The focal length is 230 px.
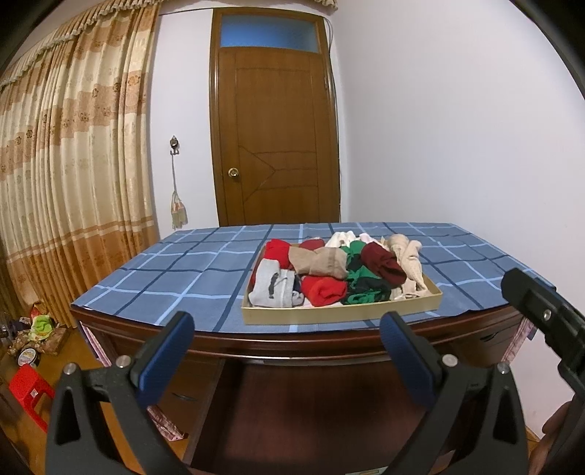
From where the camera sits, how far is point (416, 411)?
260 millimetres

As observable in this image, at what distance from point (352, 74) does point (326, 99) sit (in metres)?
0.279

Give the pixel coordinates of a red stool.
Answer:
(26, 387)

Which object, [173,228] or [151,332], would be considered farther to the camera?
[173,228]

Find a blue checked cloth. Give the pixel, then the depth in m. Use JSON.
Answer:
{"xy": [176, 270], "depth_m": 0.482}

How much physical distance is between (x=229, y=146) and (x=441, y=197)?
1.218 metres

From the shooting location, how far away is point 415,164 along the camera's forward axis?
0.872 m

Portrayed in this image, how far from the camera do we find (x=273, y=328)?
29.3cm

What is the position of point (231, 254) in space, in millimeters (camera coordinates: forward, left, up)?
(558, 140, -10)

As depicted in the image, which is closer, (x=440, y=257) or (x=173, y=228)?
(x=440, y=257)

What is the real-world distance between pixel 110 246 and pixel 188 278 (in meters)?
1.168

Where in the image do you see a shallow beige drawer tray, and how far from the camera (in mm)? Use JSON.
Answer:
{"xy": [340, 314], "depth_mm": 289}

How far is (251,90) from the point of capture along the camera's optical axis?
1177 mm

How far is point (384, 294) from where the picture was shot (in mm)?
304

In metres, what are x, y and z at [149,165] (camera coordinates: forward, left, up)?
(1.158, 0.868, 0.535)

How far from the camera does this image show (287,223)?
156.8 cm

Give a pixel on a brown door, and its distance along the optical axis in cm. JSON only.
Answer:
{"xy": [278, 146], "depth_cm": 136.7}

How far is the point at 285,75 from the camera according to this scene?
1186mm

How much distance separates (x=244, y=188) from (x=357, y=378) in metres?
1.295

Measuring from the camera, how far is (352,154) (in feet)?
4.600
